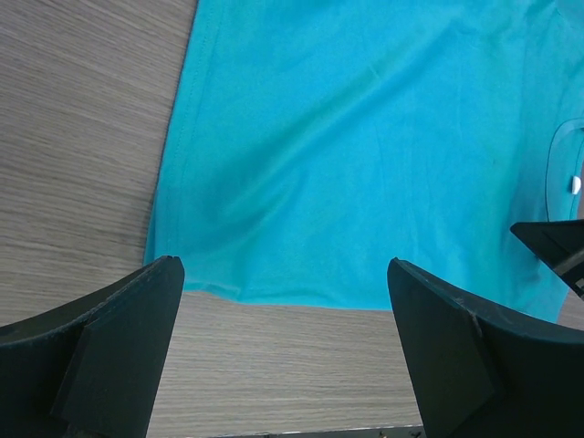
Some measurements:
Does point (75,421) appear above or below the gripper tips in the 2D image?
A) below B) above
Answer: A)
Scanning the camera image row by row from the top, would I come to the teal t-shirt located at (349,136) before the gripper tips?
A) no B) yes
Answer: B)
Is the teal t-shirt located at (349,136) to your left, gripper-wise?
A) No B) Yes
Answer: A)
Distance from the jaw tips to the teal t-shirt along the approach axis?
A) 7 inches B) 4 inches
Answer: A)
